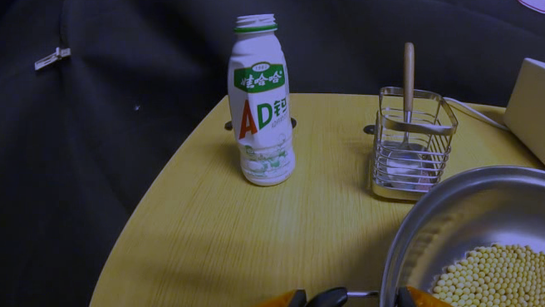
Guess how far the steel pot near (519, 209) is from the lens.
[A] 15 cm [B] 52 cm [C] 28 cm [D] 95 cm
A
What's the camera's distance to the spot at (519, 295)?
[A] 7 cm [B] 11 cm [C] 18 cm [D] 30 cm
B
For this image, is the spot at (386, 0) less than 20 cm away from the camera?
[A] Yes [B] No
B
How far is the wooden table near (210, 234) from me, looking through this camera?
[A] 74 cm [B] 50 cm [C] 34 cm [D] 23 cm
D
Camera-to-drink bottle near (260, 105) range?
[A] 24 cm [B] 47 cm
A
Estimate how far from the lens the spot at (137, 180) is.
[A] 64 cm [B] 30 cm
A
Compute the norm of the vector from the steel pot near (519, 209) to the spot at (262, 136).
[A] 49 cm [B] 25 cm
B
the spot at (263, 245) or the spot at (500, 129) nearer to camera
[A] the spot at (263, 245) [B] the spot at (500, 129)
A
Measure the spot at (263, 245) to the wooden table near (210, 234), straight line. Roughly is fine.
5 cm.
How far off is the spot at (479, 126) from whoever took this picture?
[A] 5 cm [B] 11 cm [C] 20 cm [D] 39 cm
D
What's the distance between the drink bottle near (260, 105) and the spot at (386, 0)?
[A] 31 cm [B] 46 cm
B
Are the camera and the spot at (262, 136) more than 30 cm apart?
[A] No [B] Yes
A
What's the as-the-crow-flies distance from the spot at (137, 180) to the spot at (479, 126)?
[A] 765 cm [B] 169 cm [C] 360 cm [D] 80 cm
D
